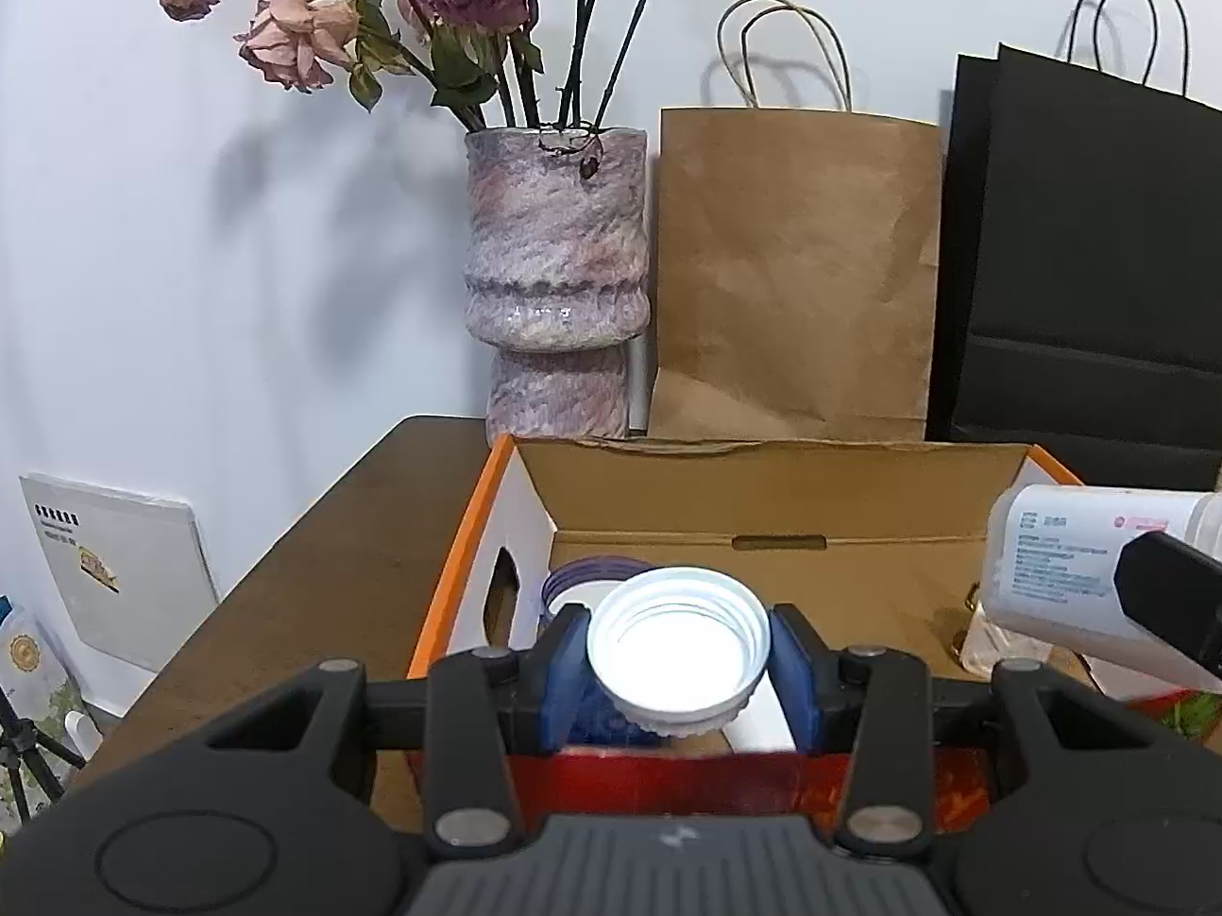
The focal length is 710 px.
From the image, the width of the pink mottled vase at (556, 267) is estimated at 0.118 m.
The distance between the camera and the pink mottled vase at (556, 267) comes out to 0.429 m.
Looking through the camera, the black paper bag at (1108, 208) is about 0.397 m away.
